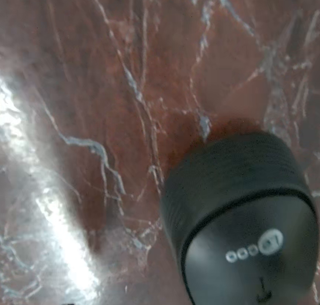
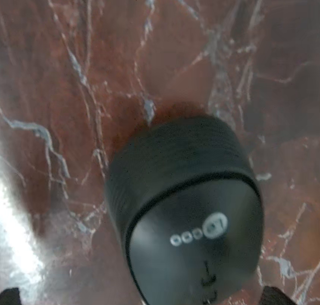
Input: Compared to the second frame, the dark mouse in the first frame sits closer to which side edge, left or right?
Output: right
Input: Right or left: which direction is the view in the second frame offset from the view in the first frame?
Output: right
